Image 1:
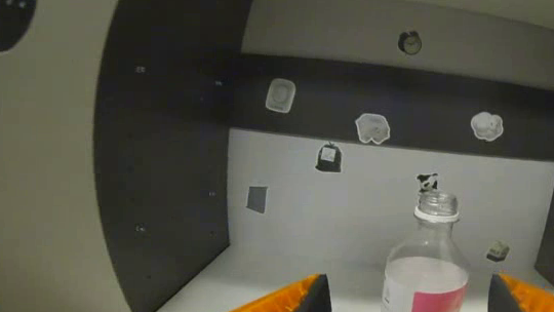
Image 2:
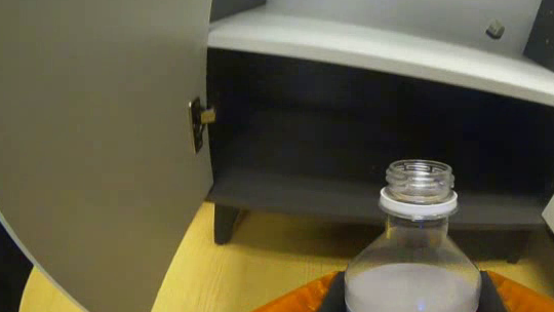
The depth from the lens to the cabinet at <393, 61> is 269 mm.
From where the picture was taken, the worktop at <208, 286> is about 395 mm away.
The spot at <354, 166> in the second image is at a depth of 424 mm.
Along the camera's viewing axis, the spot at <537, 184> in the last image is 353 mm out.
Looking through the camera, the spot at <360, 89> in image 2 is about 544 mm away.
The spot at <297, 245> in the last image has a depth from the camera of 452 mm.
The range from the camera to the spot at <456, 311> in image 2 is 97 mm.
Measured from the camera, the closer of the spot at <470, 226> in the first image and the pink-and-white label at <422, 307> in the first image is the pink-and-white label at <422, 307> in the first image.
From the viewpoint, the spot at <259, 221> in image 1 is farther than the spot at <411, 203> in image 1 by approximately 70 mm.
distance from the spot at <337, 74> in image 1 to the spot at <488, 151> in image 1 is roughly 244 mm
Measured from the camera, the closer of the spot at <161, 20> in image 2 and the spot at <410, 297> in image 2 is the spot at <410, 297> in image 2.
